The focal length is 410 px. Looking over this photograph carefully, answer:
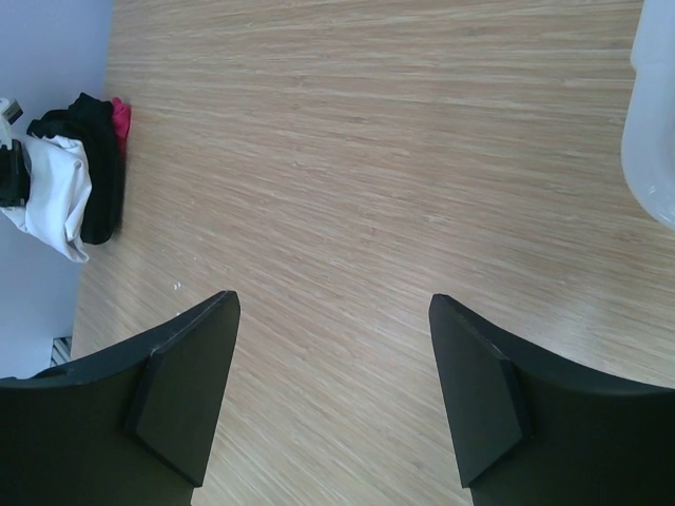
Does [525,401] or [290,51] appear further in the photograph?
[290,51]

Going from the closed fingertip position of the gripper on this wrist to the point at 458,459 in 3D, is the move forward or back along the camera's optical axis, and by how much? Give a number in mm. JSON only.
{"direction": "back", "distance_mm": 33}

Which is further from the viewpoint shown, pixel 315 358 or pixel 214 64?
pixel 214 64

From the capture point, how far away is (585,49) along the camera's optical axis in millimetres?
257

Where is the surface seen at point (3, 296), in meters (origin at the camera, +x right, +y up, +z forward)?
(-0.621, -0.082, 0.756)

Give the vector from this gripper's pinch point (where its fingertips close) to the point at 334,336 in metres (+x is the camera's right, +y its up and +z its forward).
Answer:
(-0.001, -0.060, 0.233)

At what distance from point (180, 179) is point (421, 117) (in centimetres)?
35.1

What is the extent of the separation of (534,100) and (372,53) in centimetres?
14.9

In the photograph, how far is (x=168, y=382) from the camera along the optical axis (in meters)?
0.091

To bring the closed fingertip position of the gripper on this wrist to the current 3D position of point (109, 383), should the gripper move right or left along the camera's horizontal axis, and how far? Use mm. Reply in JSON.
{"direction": "left", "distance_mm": 36}

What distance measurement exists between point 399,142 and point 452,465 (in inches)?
10.09

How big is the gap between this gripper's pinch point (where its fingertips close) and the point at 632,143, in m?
0.130

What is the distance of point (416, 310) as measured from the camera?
331 mm

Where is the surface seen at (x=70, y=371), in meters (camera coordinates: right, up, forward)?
(-0.050, -0.022, 0.075)

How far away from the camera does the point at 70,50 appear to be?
71.7 centimetres

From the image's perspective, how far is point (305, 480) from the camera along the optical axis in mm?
404

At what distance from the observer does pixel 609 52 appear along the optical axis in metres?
0.250

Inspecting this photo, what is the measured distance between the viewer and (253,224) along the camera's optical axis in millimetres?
454

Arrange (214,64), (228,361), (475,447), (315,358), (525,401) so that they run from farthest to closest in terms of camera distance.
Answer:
1. (214,64)
2. (315,358)
3. (228,361)
4. (475,447)
5. (525,401)

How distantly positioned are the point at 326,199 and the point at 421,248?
0.109 metres

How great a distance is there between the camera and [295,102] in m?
0.415

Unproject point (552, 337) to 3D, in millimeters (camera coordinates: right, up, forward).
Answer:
(139, -56, 268)

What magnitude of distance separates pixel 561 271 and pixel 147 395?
10.21 inches

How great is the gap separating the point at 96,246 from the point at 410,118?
24.53 inches

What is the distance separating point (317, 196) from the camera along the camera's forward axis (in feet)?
1.300

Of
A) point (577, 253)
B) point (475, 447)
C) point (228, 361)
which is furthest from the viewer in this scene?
point (577, 253)

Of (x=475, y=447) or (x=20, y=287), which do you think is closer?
(x=475, y=447)
